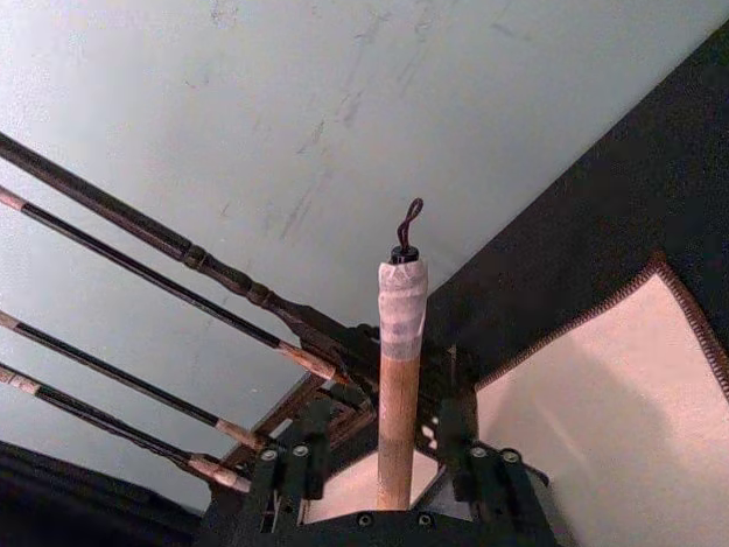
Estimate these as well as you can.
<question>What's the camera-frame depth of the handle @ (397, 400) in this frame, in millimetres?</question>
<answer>148mm.</answer>
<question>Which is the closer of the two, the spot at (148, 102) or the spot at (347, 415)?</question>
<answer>The spot at (347, 415).</answer>
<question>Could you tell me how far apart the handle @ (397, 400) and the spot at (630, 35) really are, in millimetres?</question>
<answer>300mm.</answer>
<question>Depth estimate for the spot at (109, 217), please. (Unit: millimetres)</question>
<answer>242mm.</answer>
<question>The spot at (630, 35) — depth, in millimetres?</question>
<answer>300mm.</answer>
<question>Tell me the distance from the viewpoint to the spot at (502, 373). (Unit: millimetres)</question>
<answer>299mm.</answer>
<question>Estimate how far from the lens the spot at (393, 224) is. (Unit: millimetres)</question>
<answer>430mm.</answer>
